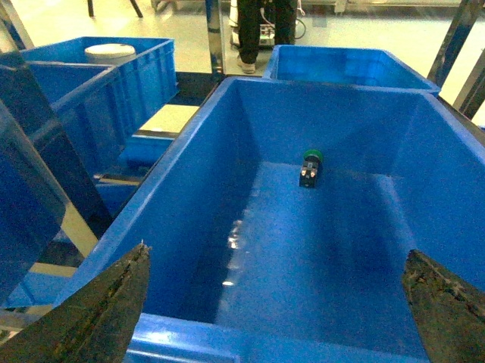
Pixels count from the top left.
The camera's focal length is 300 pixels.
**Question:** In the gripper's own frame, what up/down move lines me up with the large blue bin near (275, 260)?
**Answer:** down by 9.5 in

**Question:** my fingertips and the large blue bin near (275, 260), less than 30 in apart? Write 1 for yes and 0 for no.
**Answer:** 1

